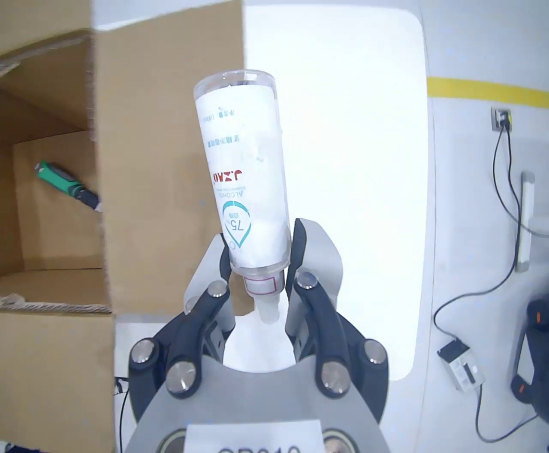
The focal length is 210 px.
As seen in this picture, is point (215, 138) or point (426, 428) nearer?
point (215, 138)

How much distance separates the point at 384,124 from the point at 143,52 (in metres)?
0.316

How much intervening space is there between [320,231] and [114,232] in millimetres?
173

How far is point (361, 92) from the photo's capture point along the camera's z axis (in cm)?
30.5

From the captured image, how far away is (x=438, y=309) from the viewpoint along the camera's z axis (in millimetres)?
891

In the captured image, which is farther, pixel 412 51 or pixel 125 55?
pixel 412 51

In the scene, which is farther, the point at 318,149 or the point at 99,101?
the point at 318,149

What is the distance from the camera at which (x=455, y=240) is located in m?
0.901

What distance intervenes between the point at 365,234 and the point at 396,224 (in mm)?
52

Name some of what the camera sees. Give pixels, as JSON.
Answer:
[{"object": "clear cylindrical bottle", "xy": [242, 170]}]

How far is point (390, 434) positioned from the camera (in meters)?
0.904

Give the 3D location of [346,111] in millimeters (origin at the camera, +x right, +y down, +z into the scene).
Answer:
(118, -162, 307)

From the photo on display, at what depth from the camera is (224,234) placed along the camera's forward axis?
0.109 metres

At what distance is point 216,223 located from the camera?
7.17 inches

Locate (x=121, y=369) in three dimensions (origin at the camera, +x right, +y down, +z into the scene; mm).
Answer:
(-247, 253, 332)

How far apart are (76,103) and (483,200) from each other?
1416 mm

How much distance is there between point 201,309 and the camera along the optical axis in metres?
0.077

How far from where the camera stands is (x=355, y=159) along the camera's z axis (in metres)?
0.310
